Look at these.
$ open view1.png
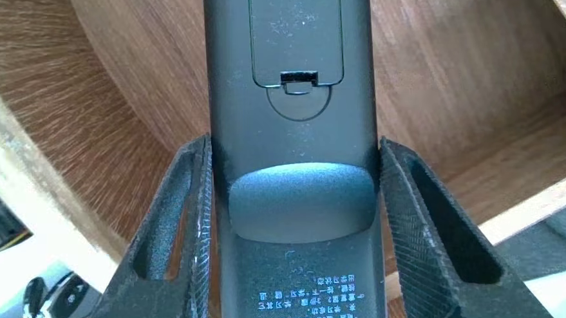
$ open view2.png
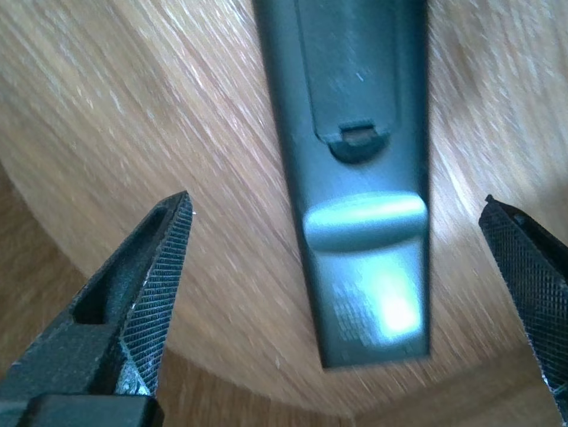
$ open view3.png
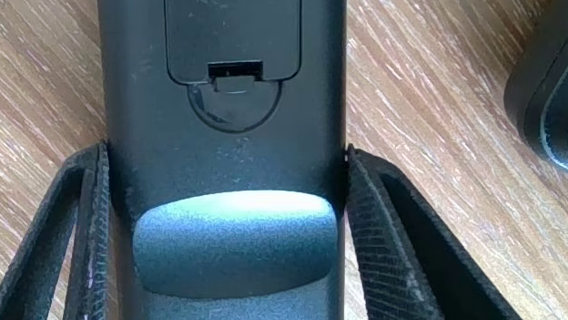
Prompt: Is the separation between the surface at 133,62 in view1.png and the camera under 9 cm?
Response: nope

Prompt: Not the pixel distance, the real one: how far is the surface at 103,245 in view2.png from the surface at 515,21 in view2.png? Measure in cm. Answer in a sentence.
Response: As the crow flies, the surface at 103,245 in view2.png to the surface at 515,21 in view2.png is 18 cm.

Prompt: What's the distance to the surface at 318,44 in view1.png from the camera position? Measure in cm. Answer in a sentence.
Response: Measured from the camera, the surface at 318,44 in view1.png is 12 cm away.

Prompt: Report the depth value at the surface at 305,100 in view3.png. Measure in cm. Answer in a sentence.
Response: The distance between the lens and the surface at 305,100 in view3.png is 12 cm.

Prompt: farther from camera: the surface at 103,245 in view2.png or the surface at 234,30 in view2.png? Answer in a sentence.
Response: As for the surface at 103,245 in view2.png and the surface at 234,30 in view2.png, the farther away is the surface at 103,245 in view2.png.

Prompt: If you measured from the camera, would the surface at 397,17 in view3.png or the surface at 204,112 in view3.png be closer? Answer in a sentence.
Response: Of the surface at 397,17 in view3.png and the surface at 204,112 in view3.png, nearest the camera position is the surface at 204,112 in view3.png.

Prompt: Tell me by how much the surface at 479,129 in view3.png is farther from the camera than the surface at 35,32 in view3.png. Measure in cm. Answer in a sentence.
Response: The front-to-back separation from the surface at 35,32 in view3.png back to the surface at 479,129 in view3.png is 4 cm.

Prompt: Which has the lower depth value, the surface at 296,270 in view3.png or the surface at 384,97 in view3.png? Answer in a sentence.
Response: Of the surface at 296,270 in view3.png and the surface at 384,97 in view3.png, nearest the camera position is the surface at 296,270 in view3.png.

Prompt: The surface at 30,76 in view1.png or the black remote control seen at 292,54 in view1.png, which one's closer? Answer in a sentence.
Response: Of the black remote control seen at 292,54 in view1.png and the surface at 30,76 in view1.png, the one in front from the camera's view is the black remote control seen at 292,54 in view1.png.

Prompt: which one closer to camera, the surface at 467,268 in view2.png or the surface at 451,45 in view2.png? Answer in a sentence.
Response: Between the surface at 451,45 in view2.png and the surface at 467,268 in view2.png, the nearer to the camera turns out to be the surface at 451,45 in view2.png.

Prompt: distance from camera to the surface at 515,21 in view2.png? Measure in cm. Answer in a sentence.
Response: The distance between the lens and the surface at 515,21 in view2.png is 13 cm.

